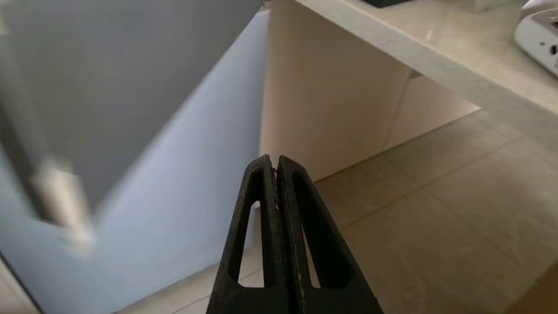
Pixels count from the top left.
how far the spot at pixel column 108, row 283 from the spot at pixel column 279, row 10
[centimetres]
79.0

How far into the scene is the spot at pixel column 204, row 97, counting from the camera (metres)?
0.807

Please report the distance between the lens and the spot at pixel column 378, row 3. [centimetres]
66.8

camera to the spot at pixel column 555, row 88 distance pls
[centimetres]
51.6

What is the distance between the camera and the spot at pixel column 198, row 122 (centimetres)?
83.6

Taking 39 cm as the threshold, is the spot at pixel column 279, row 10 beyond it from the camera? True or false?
true

